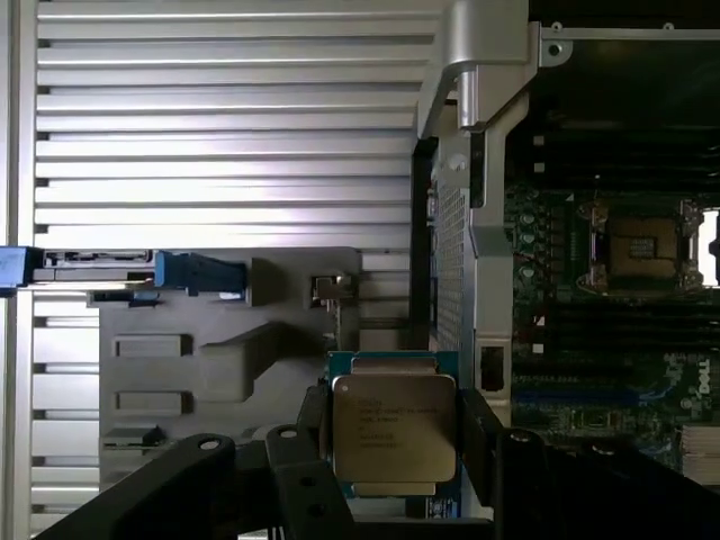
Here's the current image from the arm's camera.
(1) I need the actual distance from the cpu at pixel (394, 432) to the spot at pixel (653, 205), not the on-screen one.
Solution: 0.324 metres
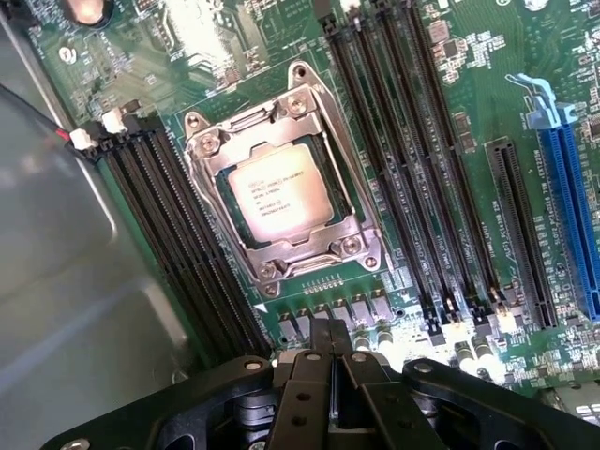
(2) I need the actual distance from the cpu at pixel (282, 194) to the spot at pixel (403, 145), not the on-screen one.
Solution: 0.058 metres
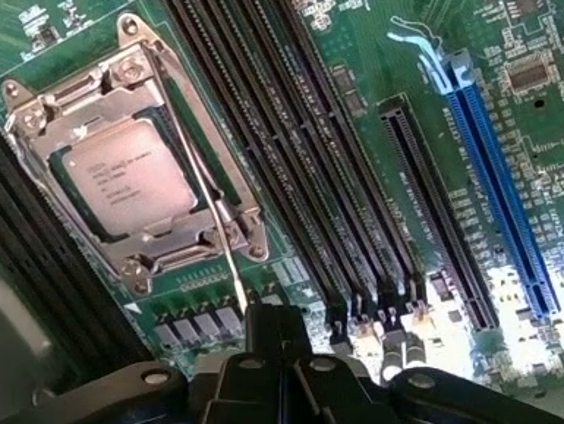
(3) I need the actual distance from the spot at pixel (469, 283) to the spot at pixel (388, 195), not the on-screen one.
Solution: 0.040 metres
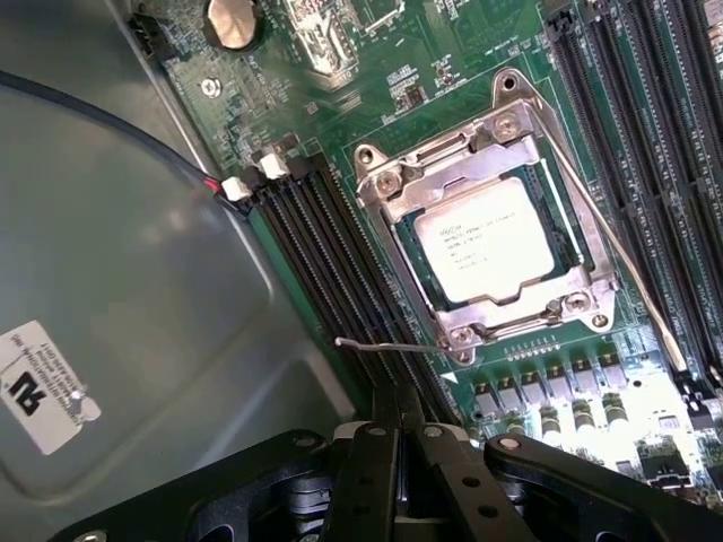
(4) I need the actual distance from the cpu at pixel (486, 238) to the spot at pixel (626, 501), not the on-screen one.
Solution: 0.101 metres
